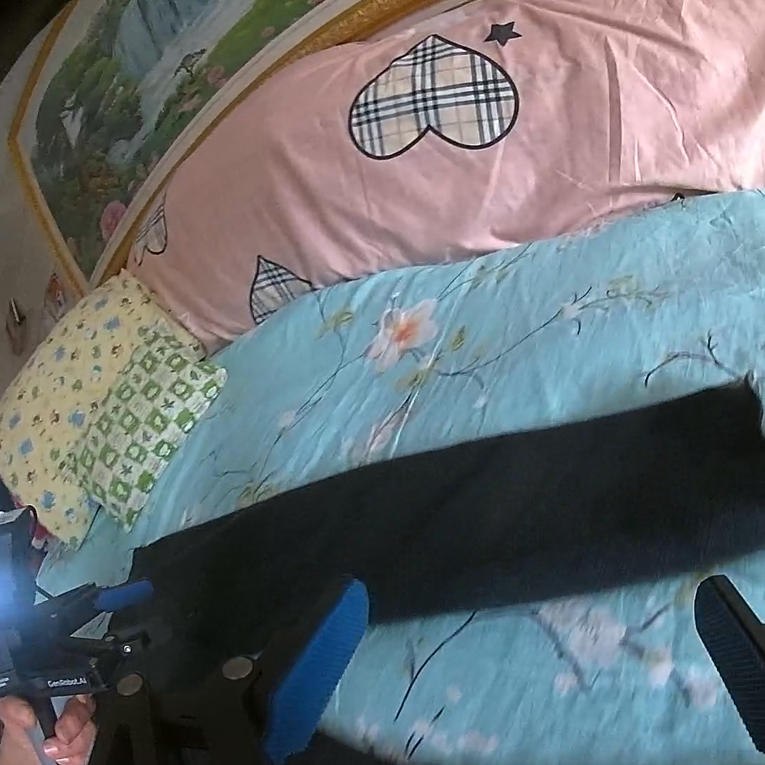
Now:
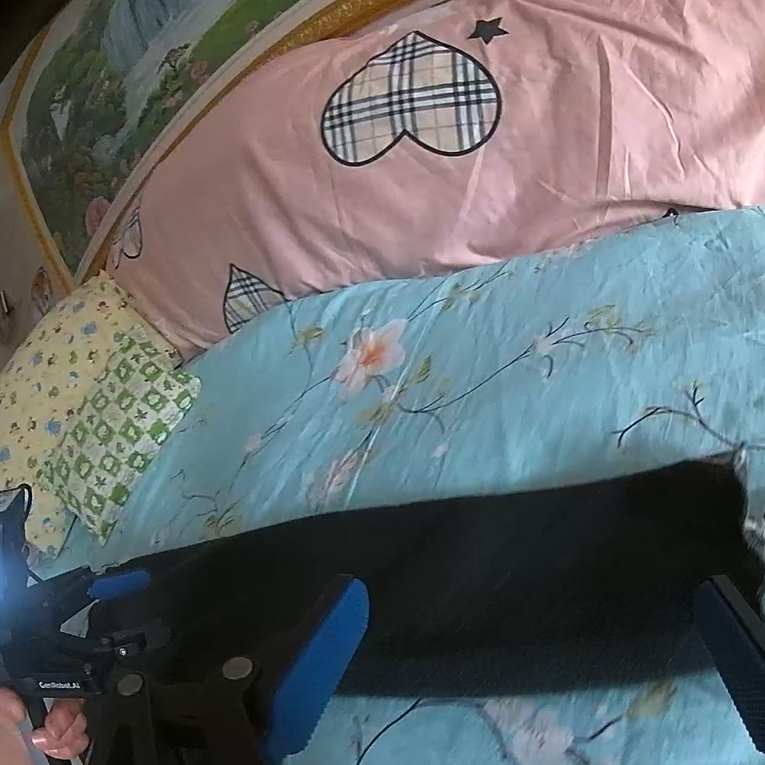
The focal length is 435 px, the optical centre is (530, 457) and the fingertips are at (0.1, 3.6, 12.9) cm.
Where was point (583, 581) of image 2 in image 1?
[624, 489]
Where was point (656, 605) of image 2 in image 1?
[692, 502]
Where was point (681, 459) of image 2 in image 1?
[703, 388]
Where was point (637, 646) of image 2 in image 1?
[678, 539]
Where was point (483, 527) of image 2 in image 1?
[526, 458]
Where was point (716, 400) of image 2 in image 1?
[729, 345]
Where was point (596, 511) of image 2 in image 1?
[630, 435]
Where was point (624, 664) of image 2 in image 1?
[668, 555]
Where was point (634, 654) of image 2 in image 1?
[676, 545]
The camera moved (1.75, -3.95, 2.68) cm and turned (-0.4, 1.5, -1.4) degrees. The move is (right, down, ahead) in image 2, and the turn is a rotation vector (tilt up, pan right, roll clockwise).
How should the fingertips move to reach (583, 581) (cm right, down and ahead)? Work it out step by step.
Match in image 1: (624, 489)
Lens distortion: small
Corrected for the turn = (624, 489) rotated by (0.4, -1.5, 1.4) degrees = (611, 488)
Shift in y = 488 - 581 = -93 px
Pixels from centre = 488 - 457 = 31 px
Depth = (focal length · move down - pixels from centre · move ahead) / shift = (435 · (-3.95) - 31 · 2.68) / (-93) = (-1718.25 - 83.08) / (-93) = -1801.33 / (-93) = 19.4 cm
Right of the camera ≈ 2.4 cm
Down from the camera ≈ 5.7 cm
Offset = (right, down, depth) - fingertips = (2.4, 5.7, 19.4) - (0.1, 3.6, 12.9) = (2.3, 2.1, 6.5) cm
Between the fingers? no
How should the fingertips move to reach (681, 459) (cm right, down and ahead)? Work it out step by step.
Match in image 1: (703, 388)
Lens distortion: small
Corrected for the turn = (703, 388) rotated by (0.4, -1.5, 1.4) degrees = (692, 390)
Shift in y = 390 - 459 = -69 px
Pixels from centre = 390 - 457 = -67 px
Depth = (focal length · move down - pixels from centre · move ahead) / shift = (435 · (-3.95) - (-67) · 2.68) / (-69) = (-1718.25 - (-179.56)) / (-69) = -1538.69 / (-69) = 22.3 cm
Right of the camera ≈ 8.1 cm
Down from the camera ≈ 0.1 cm
Offset = (right, down, depth) - fingertips = (8.1, 0.1, 22.3) - (0.1, 3.6, 12.9) = (8.0, -3.5, 9.4) cm
Between the fingers? no
